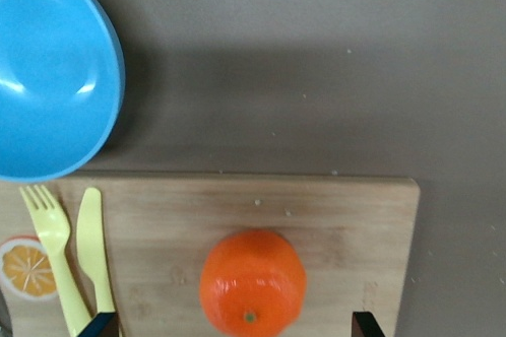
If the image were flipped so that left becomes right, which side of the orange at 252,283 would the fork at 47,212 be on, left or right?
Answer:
Right.
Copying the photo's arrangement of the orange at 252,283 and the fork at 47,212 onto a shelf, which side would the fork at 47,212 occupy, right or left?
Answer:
Left.
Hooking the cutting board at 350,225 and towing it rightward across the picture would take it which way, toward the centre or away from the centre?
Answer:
Away from the centre.
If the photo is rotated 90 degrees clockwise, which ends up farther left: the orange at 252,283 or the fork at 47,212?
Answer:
The orange.
